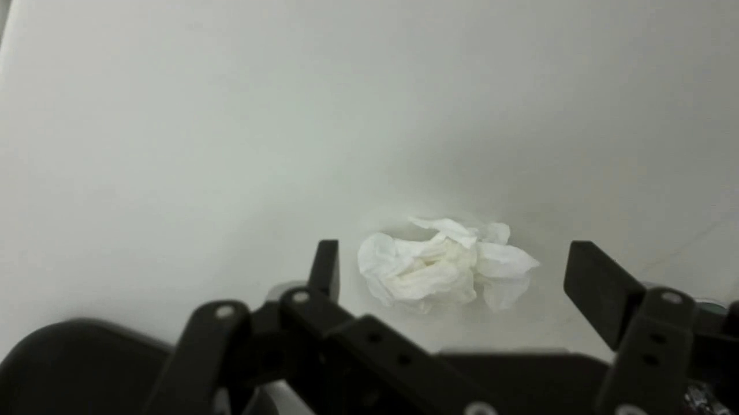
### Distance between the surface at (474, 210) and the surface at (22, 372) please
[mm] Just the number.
250

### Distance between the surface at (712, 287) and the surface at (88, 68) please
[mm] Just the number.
345

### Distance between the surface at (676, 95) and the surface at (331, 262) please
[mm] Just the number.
164

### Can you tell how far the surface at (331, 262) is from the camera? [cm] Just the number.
13.8

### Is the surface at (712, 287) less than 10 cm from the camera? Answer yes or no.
No.

